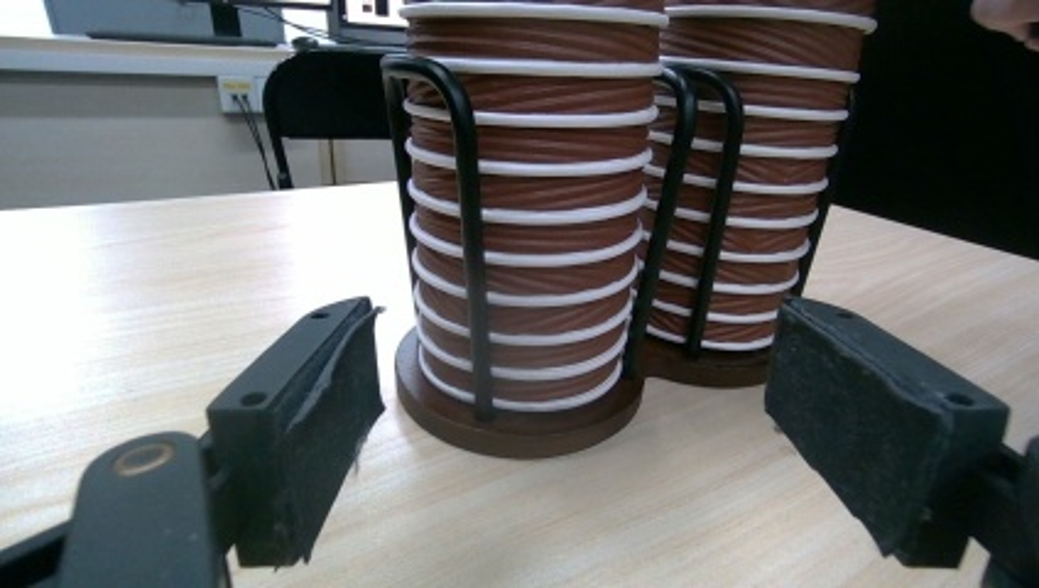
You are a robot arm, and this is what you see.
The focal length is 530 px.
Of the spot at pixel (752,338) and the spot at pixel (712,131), the spot at pixel (752,338) is lower.
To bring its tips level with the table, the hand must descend 0.08 meters.
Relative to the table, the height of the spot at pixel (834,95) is 0.12 meters.
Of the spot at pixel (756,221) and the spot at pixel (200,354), the spot at pixel (756,221) is higher.
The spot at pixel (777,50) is 0.14 meters above the table.
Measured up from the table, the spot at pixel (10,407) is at 0.00 meters.
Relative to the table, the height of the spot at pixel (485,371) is 0.03 meters.
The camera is 0.14 meters above the table.
